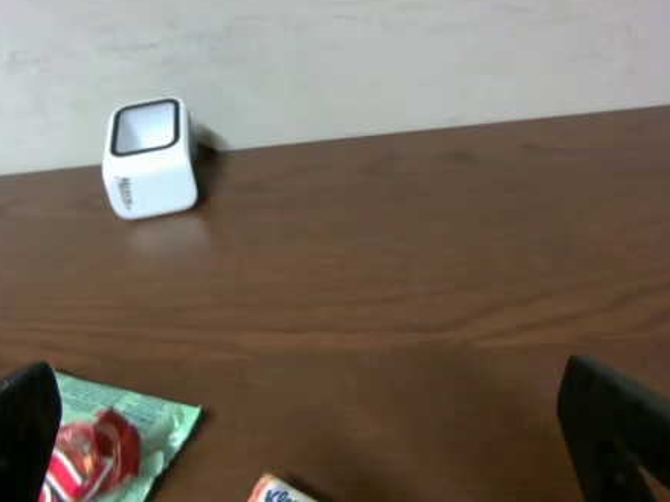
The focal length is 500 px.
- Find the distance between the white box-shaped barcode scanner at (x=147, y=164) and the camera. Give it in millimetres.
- approximately 473 mm
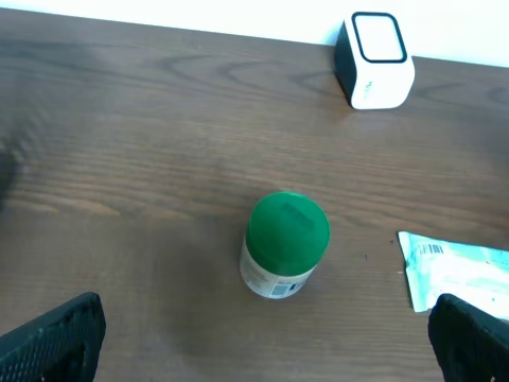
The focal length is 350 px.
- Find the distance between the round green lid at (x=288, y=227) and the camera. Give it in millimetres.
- approximately 270 mm
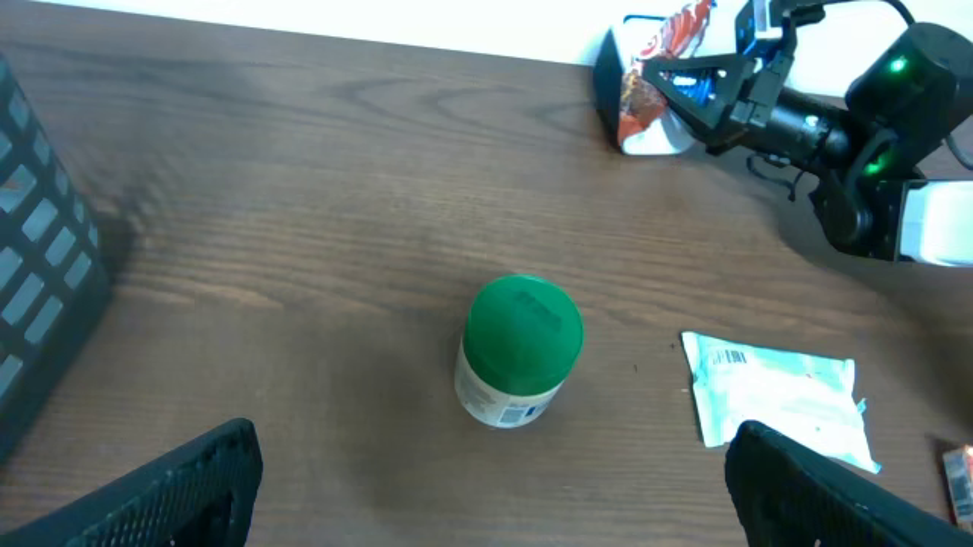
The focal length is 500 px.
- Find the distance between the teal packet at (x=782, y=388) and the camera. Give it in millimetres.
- approximately 335 mm
